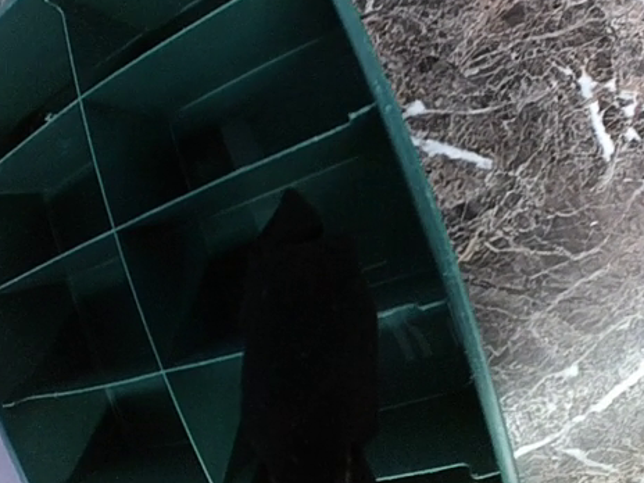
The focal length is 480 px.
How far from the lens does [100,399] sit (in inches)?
10.13

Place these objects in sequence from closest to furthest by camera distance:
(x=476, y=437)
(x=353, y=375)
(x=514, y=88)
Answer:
(x=353, y=375)
(x=476, y=437)
(x=514, y=88)

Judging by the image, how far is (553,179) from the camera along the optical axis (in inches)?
7.46

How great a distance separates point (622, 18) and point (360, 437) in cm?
20.6

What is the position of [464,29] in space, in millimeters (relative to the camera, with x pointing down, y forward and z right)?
(-94, 193, 65)

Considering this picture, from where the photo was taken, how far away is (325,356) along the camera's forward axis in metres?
0.079

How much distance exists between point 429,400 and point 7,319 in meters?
0.223

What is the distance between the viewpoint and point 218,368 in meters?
0.200

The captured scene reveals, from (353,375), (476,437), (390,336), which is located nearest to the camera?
(353,375)

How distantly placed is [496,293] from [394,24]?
130mm

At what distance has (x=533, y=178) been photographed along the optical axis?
0.630 feet

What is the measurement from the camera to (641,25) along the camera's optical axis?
167 millimetres

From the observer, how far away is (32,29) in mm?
189

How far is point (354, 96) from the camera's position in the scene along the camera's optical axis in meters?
0.211

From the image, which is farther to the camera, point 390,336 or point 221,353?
point 390,336

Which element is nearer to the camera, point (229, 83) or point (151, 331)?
point (151, 331)

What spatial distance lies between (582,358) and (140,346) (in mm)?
231

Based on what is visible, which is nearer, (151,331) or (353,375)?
(353,375)

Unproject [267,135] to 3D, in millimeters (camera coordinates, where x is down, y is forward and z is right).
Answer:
(-51, 224, -26)

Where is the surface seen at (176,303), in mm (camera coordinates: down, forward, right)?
(27, 198, -62)

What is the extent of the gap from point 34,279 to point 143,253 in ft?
0.278

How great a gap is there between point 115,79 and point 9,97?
0.371 feet

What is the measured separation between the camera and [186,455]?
0.747 feet
